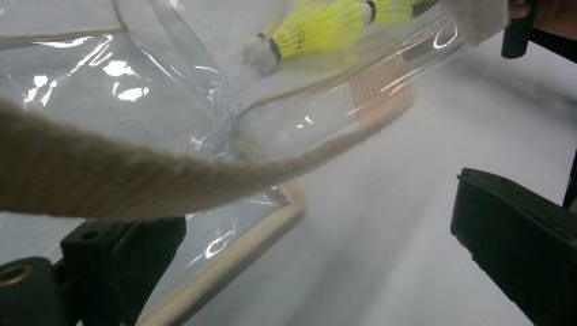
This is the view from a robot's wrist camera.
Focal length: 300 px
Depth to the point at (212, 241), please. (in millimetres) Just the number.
155
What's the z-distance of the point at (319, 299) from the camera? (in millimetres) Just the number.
149
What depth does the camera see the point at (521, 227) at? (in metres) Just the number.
0.067
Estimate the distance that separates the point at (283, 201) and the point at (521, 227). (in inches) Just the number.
4.9
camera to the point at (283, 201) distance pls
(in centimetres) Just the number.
17.9
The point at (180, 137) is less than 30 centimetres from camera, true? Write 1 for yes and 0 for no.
1
